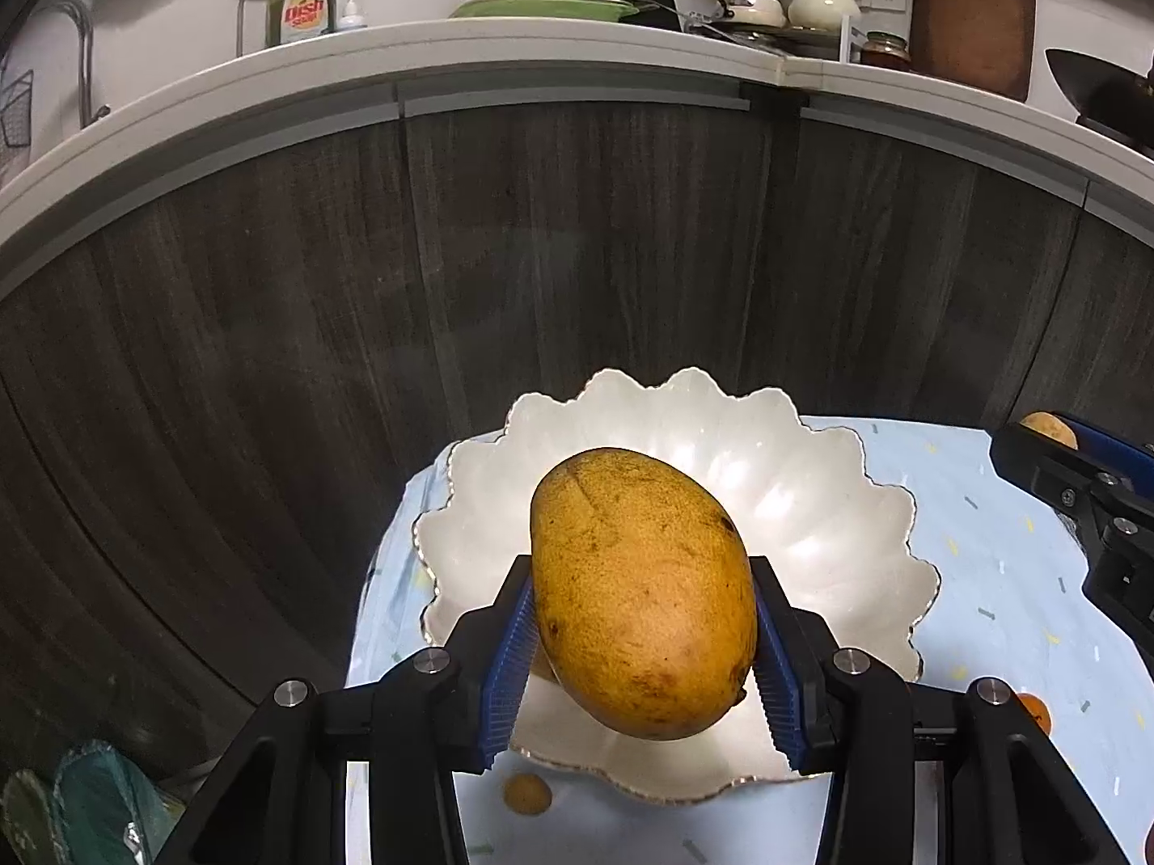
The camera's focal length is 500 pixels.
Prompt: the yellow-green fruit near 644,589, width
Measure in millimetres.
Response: Roughly 45 mm.

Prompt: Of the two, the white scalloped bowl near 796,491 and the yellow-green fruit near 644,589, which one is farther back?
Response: The white scalloped bowl.

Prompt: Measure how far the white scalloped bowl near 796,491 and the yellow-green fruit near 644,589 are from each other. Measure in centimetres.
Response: Roughly 27.0 cm.

